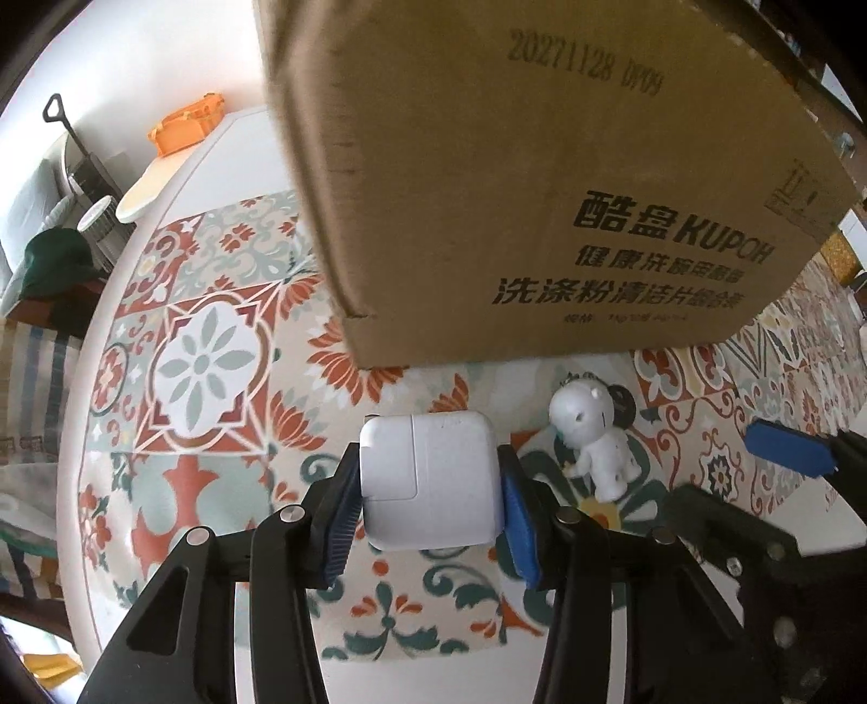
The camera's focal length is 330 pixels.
Can you tell whether the white power adapter near 432,490 is broader than 3.2 inches?
Answer:
No
Tell me how far into the scene the small white figurine near 582,406 sits, measured from the camera.
Answer:
4.5 inches
